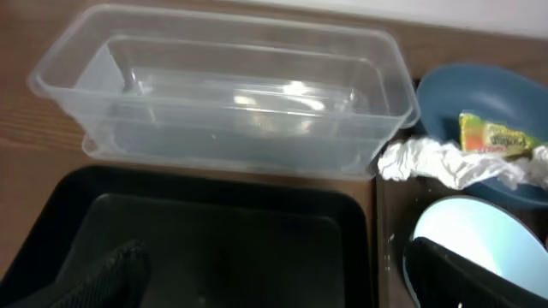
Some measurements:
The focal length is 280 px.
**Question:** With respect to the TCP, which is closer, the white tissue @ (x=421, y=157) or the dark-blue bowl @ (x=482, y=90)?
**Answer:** The white tissue.

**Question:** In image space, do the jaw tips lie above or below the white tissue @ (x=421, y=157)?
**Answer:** Below.

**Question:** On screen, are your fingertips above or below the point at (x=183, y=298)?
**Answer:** Above.

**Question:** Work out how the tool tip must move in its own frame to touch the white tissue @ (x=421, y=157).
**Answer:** 147 mm to the right, 54 mm down, 180 mm forward.

